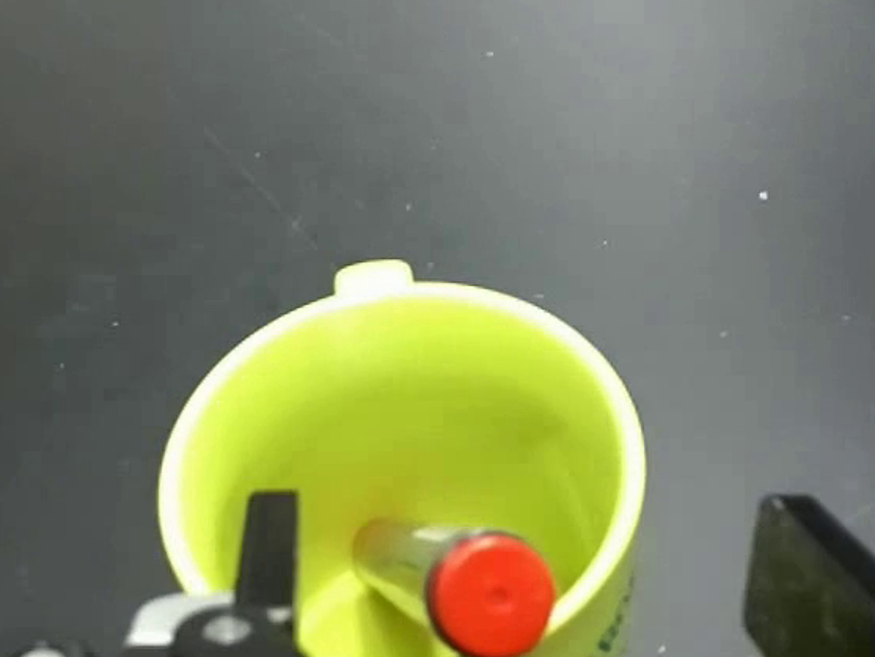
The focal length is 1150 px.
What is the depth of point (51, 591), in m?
0.316
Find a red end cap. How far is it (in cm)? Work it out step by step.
Location: (487, 591)
Edges: (430, 576), (549, 616)
Size in pixels = √((549 − 430)² + (616 − 576)²) = 126 px
Physical size ≈ 1.9 cm
Depth = focal length × physical size ÷ size in pixels = 1150 × 1.9 ÷ 126 = 17.3 cm
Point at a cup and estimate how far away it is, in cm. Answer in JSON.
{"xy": [418, 403], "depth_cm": 24.8}
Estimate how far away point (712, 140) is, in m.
0.381
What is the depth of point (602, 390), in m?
0.203
